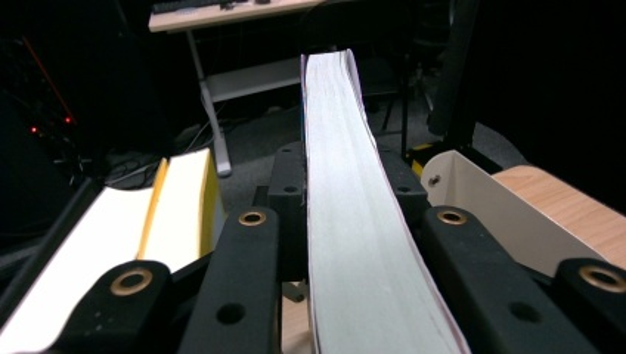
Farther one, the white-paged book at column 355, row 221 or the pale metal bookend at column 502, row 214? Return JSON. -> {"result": "pale metal bookend"}
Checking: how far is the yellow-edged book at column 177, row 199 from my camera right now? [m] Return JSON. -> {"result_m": 0.122}
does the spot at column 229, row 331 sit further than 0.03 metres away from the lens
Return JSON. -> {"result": true}
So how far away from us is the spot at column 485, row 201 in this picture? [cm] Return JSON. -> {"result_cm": 20.4}
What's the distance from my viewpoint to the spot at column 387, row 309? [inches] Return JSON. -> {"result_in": 2.3}
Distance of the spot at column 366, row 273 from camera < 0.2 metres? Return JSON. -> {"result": true}
